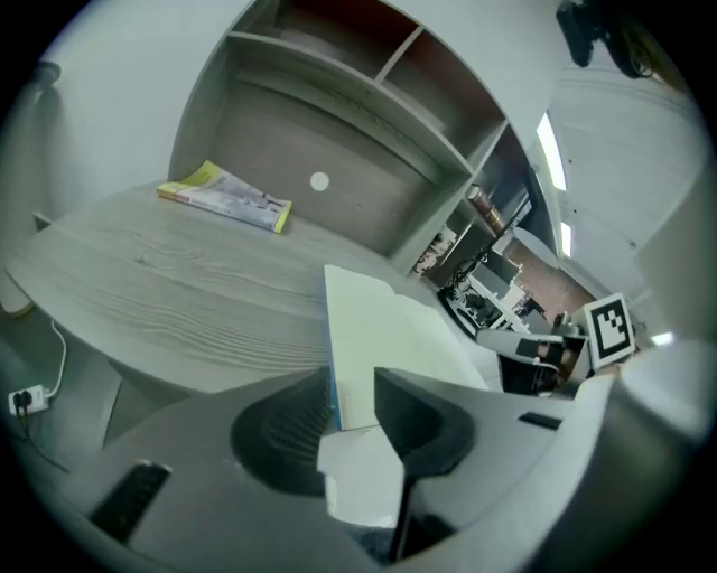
[request] In this image, which is closer: the point at x=409, y=179 or the point at x=275, y=315? Use a full sentence.
[reply] Of the point at x=409, y=179 and the point at x=275, y=315, nearest the camera position is the point at x=275, y=315.
[request] Which is nearest the camera out of the point at x=483, y=275 and the point at x=268, y=197? Use a full sentence.
[reply] Depth-wise, of the point at x=483, y=275 and the point at x=268, y=197, the nearer is the point at x=268, y=197.
[request] If I'm looking through this camera, how far away is the point at x=493, y=262? Tell me briefly.
[reply] The depth of the point at x=493, y=262 is 2091 mm.
[request] How far from the camera would you say the point at x=279, y=142 is? Use a full sentence.
[reply] From the lens, the point at x=279, y=142 is about 320 mm away.
